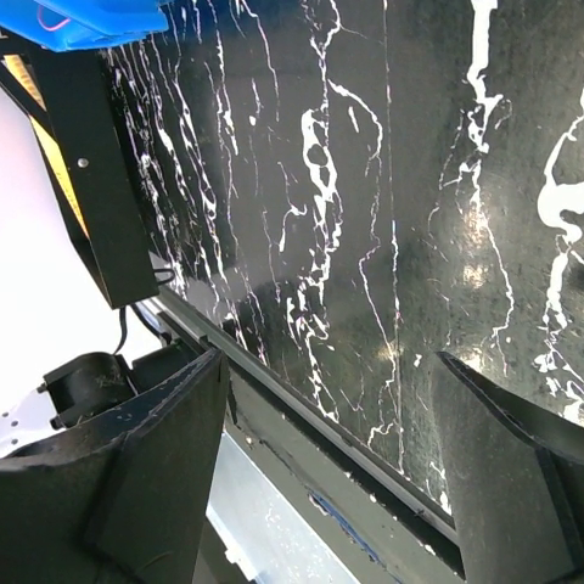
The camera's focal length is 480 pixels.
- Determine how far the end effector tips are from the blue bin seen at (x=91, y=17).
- 22.4 cm
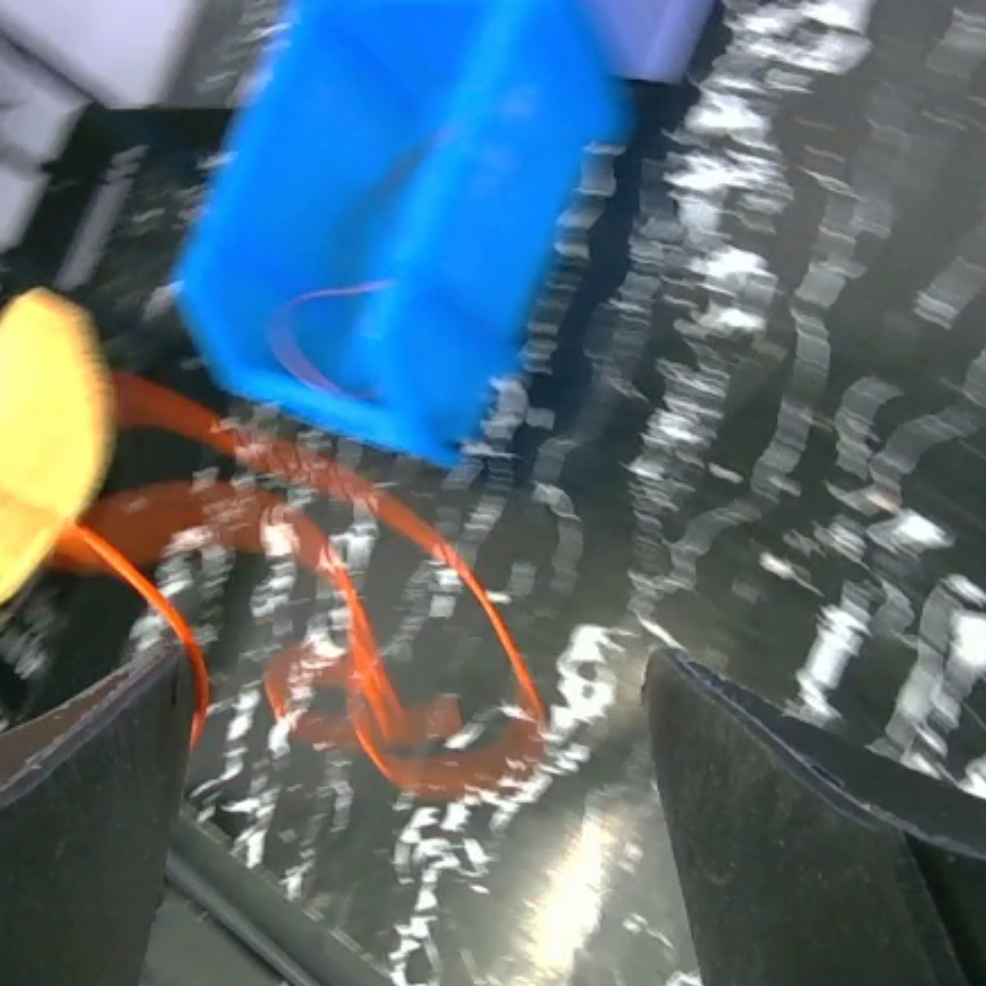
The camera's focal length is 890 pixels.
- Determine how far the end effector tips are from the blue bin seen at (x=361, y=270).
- 43.6 cm
